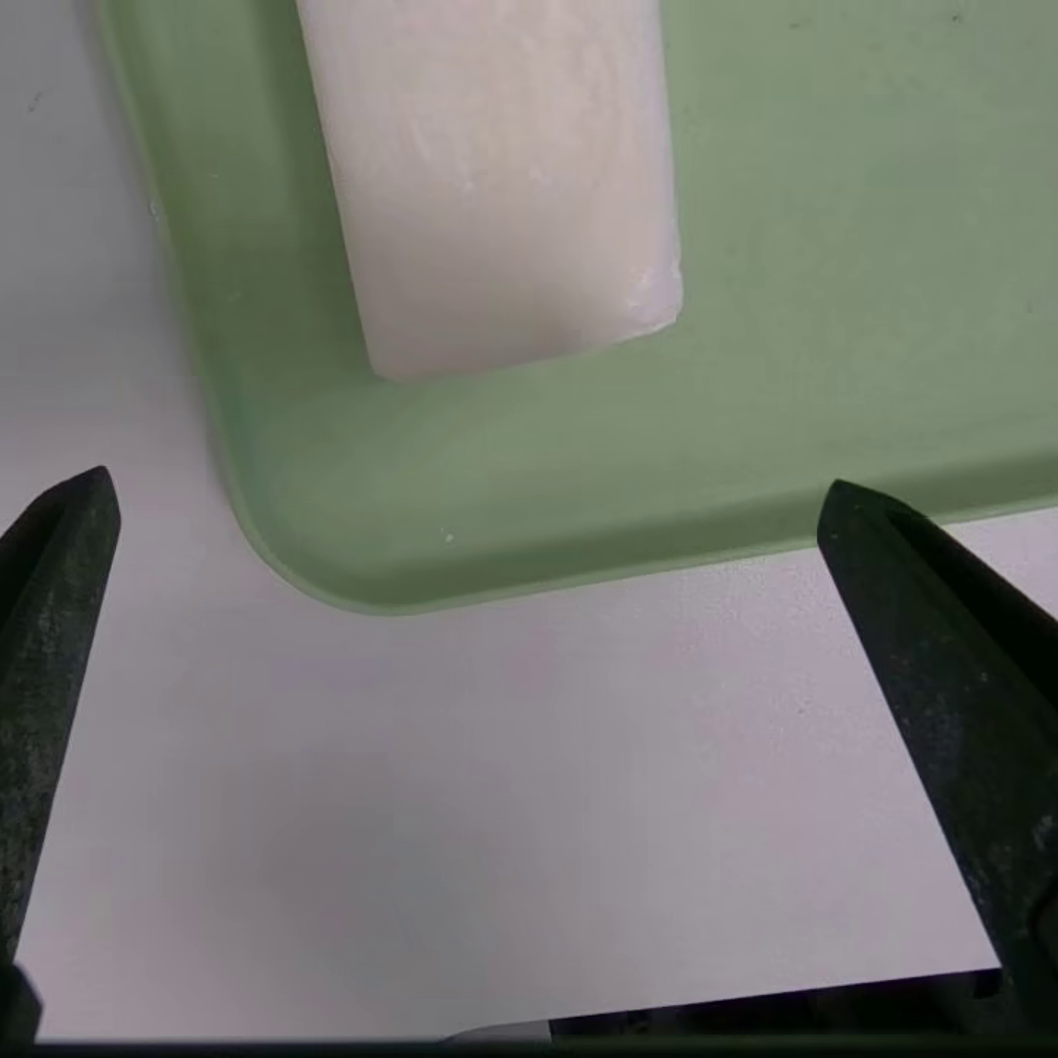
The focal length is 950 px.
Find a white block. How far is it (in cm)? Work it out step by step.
Location: (490, 177)
Edges: (334, 192), (674, 162)
Apparent size = sqrt((674 - 334)^2 + (192 - 162)^2) = 341 px
Physical size ≈ 6.0 cm
Distance = focal length * physical size / apparent size = 950 * 6.0 / 341 = 16.7 cm
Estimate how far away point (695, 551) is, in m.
0.211
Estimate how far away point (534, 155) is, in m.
0.163
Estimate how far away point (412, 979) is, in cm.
26.7
